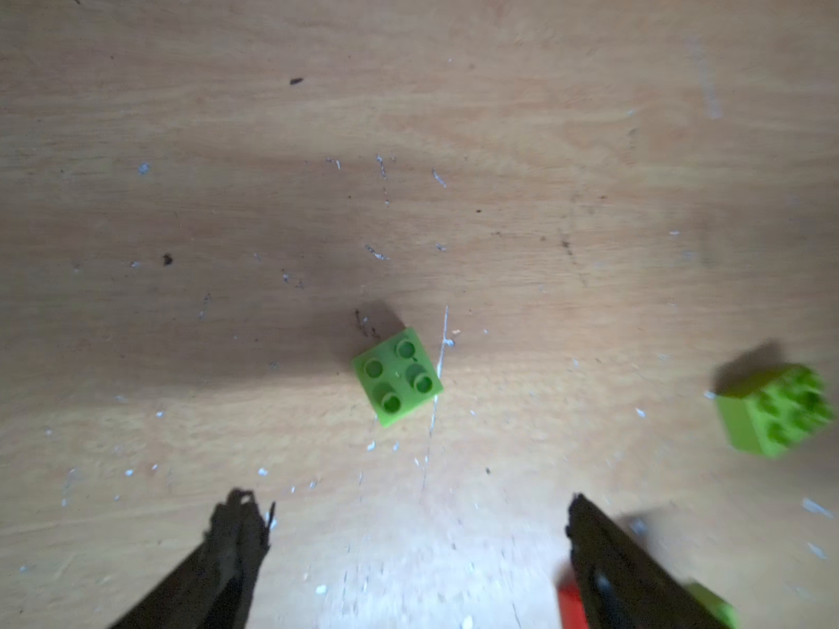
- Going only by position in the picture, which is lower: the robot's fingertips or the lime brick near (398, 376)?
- the robot's fingertips
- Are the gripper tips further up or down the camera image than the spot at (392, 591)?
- up
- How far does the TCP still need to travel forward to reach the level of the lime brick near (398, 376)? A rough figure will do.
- roughly 7 cm
